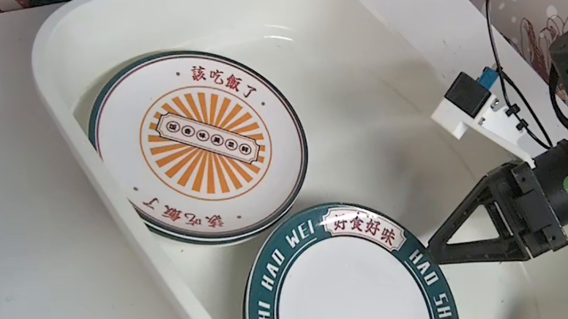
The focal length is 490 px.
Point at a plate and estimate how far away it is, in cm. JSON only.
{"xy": [196, 134], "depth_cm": 43.8}
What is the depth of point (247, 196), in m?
0.43
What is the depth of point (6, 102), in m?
0.40
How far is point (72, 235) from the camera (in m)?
0.36
